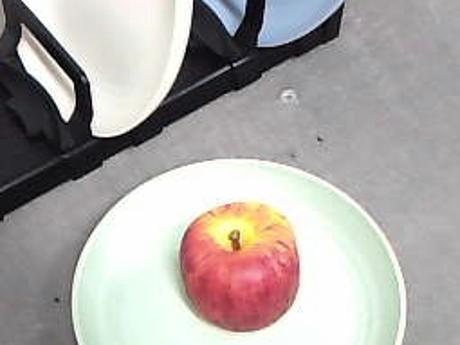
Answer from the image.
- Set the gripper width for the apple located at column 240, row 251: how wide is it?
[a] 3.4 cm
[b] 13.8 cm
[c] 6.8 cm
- [c]
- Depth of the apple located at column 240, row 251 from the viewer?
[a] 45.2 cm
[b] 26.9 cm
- [a]
